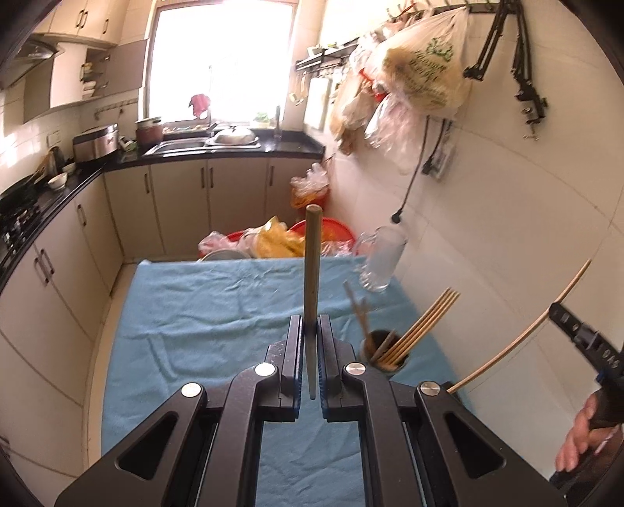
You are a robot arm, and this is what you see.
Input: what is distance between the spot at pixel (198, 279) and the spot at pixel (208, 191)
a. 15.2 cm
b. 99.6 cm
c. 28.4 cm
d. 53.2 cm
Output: b.
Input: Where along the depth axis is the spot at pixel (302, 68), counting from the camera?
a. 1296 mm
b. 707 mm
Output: a.
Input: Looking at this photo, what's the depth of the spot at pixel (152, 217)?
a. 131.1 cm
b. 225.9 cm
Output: a.
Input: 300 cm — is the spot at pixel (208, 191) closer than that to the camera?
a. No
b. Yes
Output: b.
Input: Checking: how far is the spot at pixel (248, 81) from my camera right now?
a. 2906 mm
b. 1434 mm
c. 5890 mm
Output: b.
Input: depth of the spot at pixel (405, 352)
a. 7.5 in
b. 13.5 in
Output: b.
